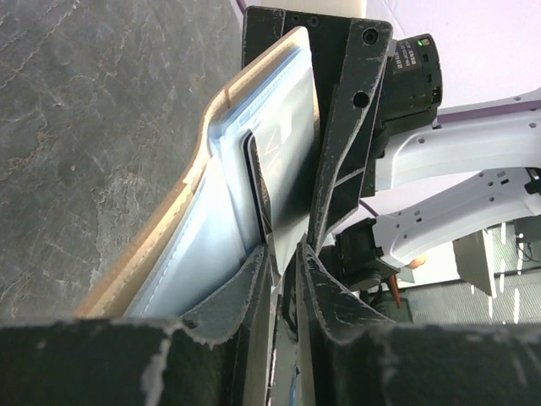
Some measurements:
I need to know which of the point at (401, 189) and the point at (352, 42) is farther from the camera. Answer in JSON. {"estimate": "point at (401, 189)"}
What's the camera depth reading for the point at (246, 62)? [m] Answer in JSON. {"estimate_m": 0.189}
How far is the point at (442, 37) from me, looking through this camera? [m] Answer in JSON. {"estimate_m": 0.599}
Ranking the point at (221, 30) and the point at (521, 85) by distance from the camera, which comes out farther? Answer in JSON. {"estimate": "point at (521, 85)"}
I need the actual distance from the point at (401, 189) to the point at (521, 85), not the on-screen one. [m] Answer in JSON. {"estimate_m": 0.300}
